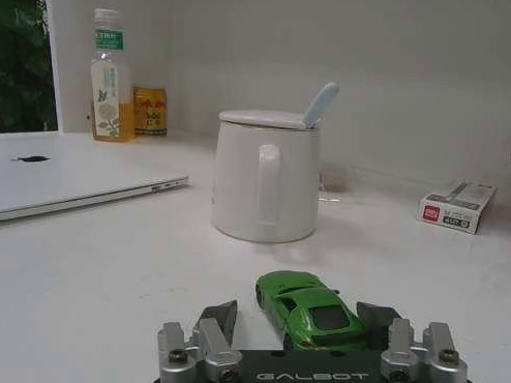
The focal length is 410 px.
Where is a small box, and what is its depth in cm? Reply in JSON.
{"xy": [456, 205], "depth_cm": 39.6}
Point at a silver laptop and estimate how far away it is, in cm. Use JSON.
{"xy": [46, 173], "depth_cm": 42.2}
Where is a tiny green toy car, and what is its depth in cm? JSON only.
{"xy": [308, 307], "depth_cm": 19.4}
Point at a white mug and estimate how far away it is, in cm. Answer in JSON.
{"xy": [266, 175], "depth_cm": 27.8}
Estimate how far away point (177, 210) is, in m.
0.382
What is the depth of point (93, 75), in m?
0.640
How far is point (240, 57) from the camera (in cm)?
74.3
